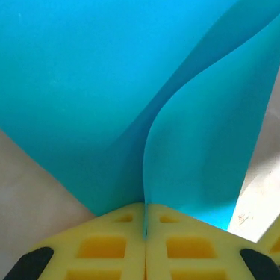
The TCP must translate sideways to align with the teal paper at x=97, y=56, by 1.2 cm left.
